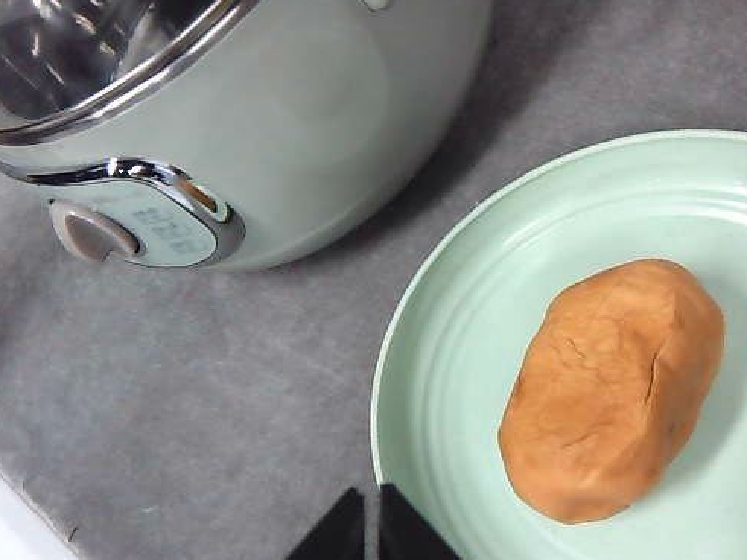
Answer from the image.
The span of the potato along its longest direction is 0.09 m.
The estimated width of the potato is 0.06 m.
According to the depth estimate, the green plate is 0.29 m from the camera.
